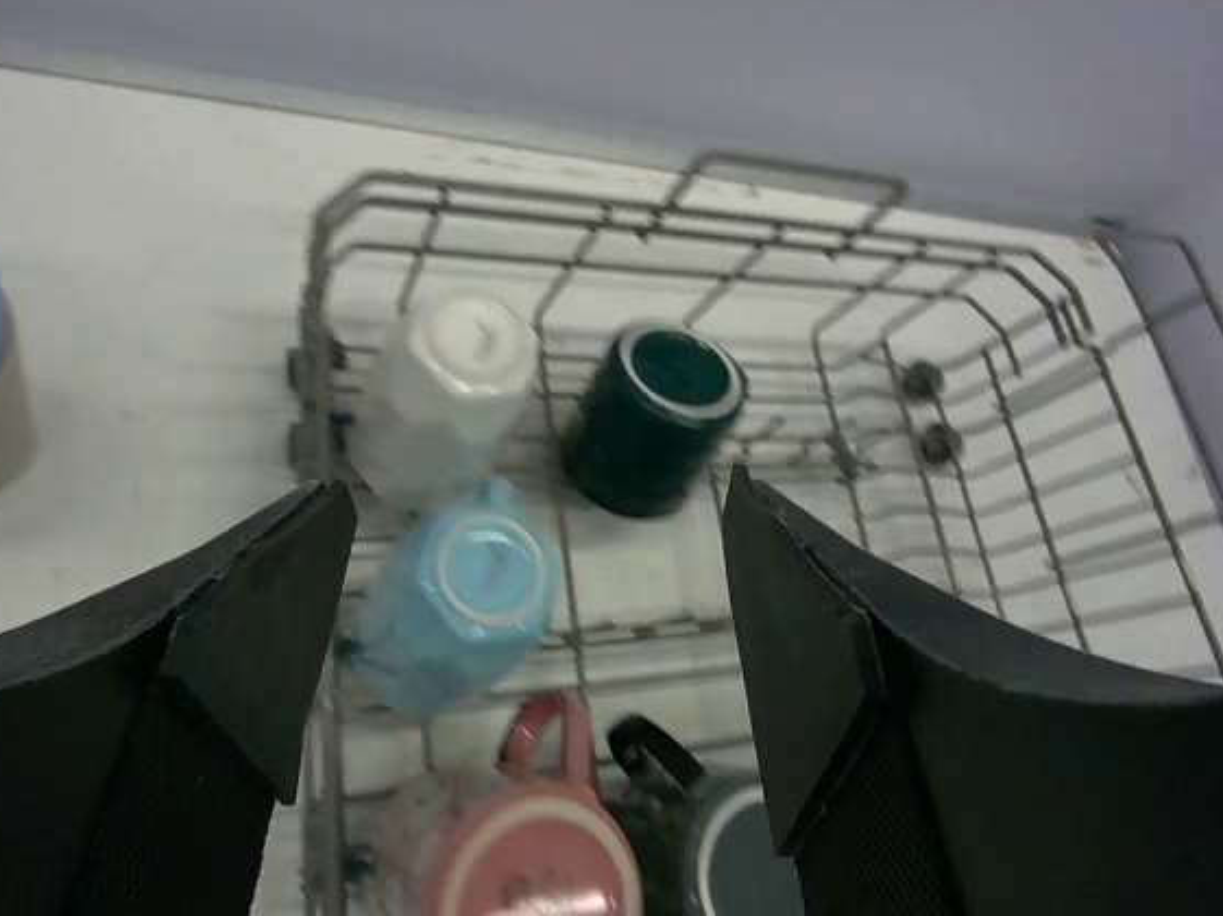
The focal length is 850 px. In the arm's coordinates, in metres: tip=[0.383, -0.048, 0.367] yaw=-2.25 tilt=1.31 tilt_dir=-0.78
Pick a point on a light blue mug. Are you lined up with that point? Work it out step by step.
Light blue mug: pixel (456, 609)
Spot straight below the gripper: (320, 721)
Error right in the picture ~ 0.034 m
Error up in the picture ~ 0.030 m
Picture right, in the arm's axes = (cos(yaw), sin(yaw)) = (cos(-2.25), sin(-2.25)) = (-0.628, -0.778)
Picture up, in the arm's axes = (-sin(yaw), cos(yaw)) = (0.778, -0.628)
Move = error right * picture right + error up * picture up = 0.034 * (-0.628, -0.778) + 0.030 * (0.778, -0.628) = (0.002, -0.045) m
Goal = tip + move = (0.383, -0.048) + (0.002, -0.045) = (0.385, -0.093) m
Length of the move = sqrt(0.002**2 + (-0.045)**2) = 0.045 m
Lined up (within 0.02 m)? 0.045 >= 0.02, so no
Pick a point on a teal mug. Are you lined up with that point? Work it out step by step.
Teal mug: pixel (694, 823)
Spot straight below the gripper: (320, 721)
Error right in the picture ~ 0.153 m
Error up in the picture ~ -0.048 m
Picture right, in the arm's axes = (cos(yaw), sin(yaw)) = (cos(-2.25), sin(-2.25)) = (-0.628, -0.778)
Picture up, in the arm's axes = (-sin(yaw), cos(yaw)) = (0.778, -0.628)
Move = error right * picture right + error up * picture up = 0.153 * (-0.628, -0.778) + (-0.048) * (0.778, -0.628) = (-0.133, -0.089) m
Goal = tip + move = (0.383, -0.048) + (-0.133, -0.089) = (0.250, -0.137) m
Length of the move = sqrt((-0.133)**2 + (-0.089)**2) = 0.160 m
Lined up (within 0.02 m)? 0.160 >= 0.02, so no
